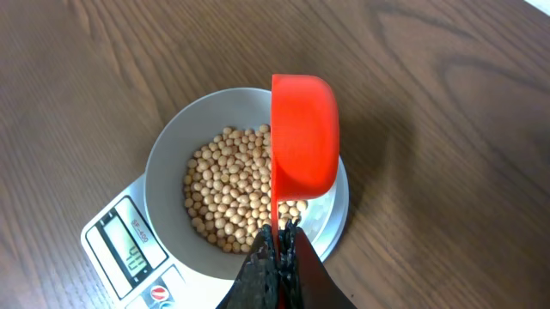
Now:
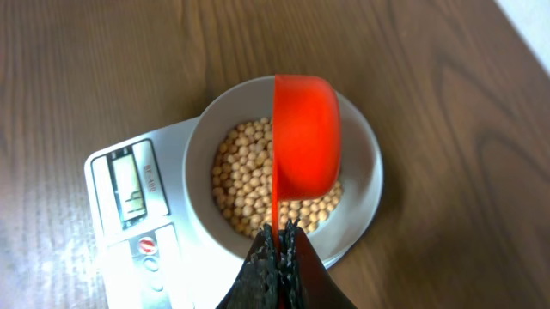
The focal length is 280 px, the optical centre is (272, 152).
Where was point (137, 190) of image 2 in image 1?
[133, 246]
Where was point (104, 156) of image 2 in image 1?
[94, 226]
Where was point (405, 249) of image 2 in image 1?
[402, 205]
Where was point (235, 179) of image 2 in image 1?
[208, 204]
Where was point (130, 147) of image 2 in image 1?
[113, 209]
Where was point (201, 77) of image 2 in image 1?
[156, 119]
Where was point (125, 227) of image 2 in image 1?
[134, 284]
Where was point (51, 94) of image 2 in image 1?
[33, 188]
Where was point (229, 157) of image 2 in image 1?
[196, 185]
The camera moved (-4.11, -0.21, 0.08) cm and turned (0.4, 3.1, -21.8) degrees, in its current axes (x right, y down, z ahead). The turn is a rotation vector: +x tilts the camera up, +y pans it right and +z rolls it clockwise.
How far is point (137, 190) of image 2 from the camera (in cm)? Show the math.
Match in image 1: (133, 246)
Lens distortion: small
Corrected for the turn = (133, 246) rotated by (-0.4, -3.1, 21.8) degrees = (87, 188)
Shift in x = 87 − 137 = -50 px
Pixels from centre = 87 − 272 = -185 px
Depth = (focal length × move right − pixels from centre × move ahead) ÷ shift = (280 × (-4.11) − (-185) × 0.08) ÷ (-50) = (-1150.8 − (-14.8)) ÷ (-50) = -1136 ÷ (-50) = 22.7 cm
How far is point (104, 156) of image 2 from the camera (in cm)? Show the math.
Match in image 1: (94, 226)
Lens distortion: small
Corrected for the turn = (94, 226) rotated by (-0.4, -3.1, 21.8) degrees = (56, 154)
Shift in x = 56 − 104 = -48 px
Pixels from centre = 56 − 272 = -216 px
Depth = (focal length × move right − pixels from centre × move ahead) ÷ shift = (280 × (-4.11) − (-216) × 0.08) ÷ (-48) = (-1150.8 − (-17.28)) ÷ (-48) = -1133.52 ÷ (-48) = 23.6 cm
